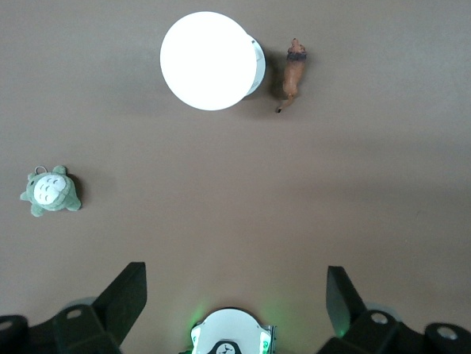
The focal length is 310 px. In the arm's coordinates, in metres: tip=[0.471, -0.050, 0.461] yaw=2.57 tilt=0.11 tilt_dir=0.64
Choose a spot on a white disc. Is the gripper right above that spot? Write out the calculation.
White disc: pixel (208, 60)
Where the gripper would land: (259, 154)
Gap right in the image ≈ -0.052 m
Gap up in the image ≈ 0.149 m
Image right, in the arm's axes = (cos(yaw), sin(yaw)) = (cos(2.57), sin(2.57)) = (-0.841, 0.541)
Image up, in the arm's axes = (-sin(yaw), cos(yaw)) = (-0.541, -0.841)
Move = gap right × image right + gap up × image up = -0.052 × (-0.841, 0.541) + 0.149 × (-0.541, -0.841) = (-0.037, -0.153) m
New position = tip + move = (0.471, -0.050) + (-0.037, -0.153) = (0.434, -0.203) m
Length of the move = √((-0.037)² + (-0.153)²) = 0.157 m
Lined up (within 0.02 m)? 0.157 ≥ 0.02, so no
